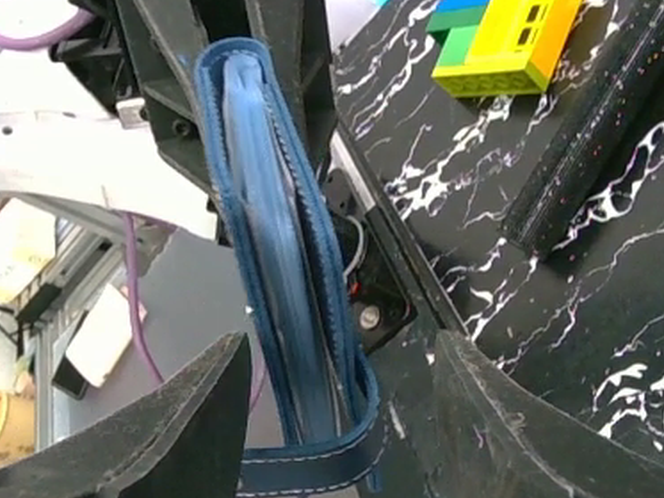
[request] Depth of the spot at pixel (348, 347) from the viewer, in metres? Roughly is fine. Number only.
[reply] 0.14
[request] Where along the depth axis is the spot at pixel (237, 214), counting from the camera, in metres? Roughly is fine. Number only.
[reply] 0.14
[request] What's the distance to the spot at pixel (360, 216) from the camera position, in metres? Roughly is fine. Number only.
[reply] 0.62
[request] Identify whichever of the spot at pixel (259, 93) and the spot at pixel (170, 233) lies farther from the camera.
[reply] spot at pixel (170, 233)
[request] I'd like to know which is nearer the camera: the spot at pixel (404, 141) or the spot at pixel (104, 360).
[reply] spot at pixel (404, 141)
